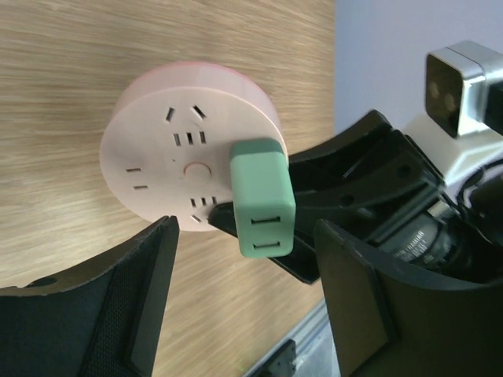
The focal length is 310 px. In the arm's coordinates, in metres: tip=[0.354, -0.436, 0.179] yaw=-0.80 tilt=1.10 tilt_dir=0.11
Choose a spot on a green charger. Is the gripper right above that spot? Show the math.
Green charger: at (264, 199)
Spot straight below the gripper: (245, 228)
Offset right in the picture ≈ -0.009 m (as if seen from straight overhead; perspective puts the point's pixel right of the landing spot)
Offset up in the picture ≈ 0.017 m
Picture right, in the arm's axes = (cos(yaw), sin(yaw)) = (cos(-0.80), sin(-0.80)) = (0.697, -0.717)
Picture up, in the arm's axes = (-sin(yaw), cos(yaw)) = (0.717, 0.697)
Move = offset right × picture right + offset up × picture up = -0.009 × (0.697, -0.717) + 0.017 × (0.717, 0.697) = (0.006, 0.018) m
Goal = tip + move = (0.354, -0.436) + (0.006, 0.018) = (0.360, -0.418) m
Length of the move = √(0.006² + 0.018²) = 0.019 m
Lined up (within 0.02 m)? 0.019 < 0.02, so yes
